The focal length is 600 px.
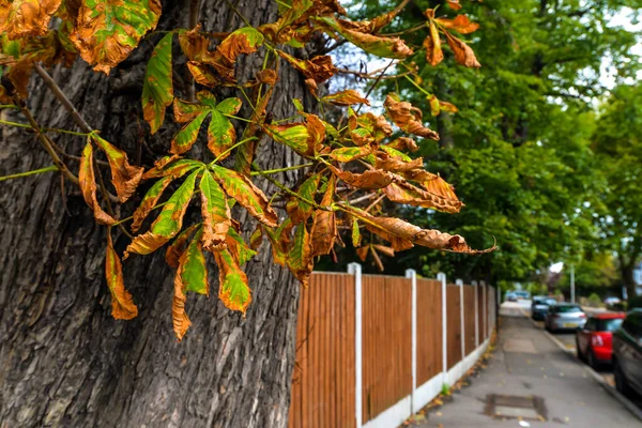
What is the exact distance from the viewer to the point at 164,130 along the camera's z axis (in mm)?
2023

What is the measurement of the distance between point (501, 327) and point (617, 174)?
1001 centimetres

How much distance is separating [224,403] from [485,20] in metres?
12.8

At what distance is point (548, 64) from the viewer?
1919 cm

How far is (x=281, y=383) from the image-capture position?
85.4 inches

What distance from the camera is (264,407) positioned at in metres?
2.08

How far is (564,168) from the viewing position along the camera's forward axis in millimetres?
14945

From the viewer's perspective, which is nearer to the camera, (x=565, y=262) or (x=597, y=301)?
(x=565, y=262)

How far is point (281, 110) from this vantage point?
86.8 inches

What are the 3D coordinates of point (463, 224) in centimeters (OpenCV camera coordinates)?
(318, 23, 1327)

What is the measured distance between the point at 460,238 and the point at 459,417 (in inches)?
316

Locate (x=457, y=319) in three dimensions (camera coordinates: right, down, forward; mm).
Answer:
(2906, 2245, 12688)

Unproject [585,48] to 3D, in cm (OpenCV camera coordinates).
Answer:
(768, -480, 1728)

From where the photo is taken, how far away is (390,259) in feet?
48.9

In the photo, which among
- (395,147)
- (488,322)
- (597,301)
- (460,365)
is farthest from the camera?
(597,301)

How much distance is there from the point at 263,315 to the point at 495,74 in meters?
13.7

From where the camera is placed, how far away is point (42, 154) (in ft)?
6.81

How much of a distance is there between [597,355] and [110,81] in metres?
15.1

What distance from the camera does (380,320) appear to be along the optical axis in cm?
701

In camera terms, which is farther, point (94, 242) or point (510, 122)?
point (510, 122)

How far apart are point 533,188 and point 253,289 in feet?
48.4

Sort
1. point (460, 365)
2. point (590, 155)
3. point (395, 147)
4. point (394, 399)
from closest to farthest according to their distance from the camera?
point (395, 147)
point (394, 399)
point (460, 365)
point (590, 155)

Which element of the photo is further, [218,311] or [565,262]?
[565,262]
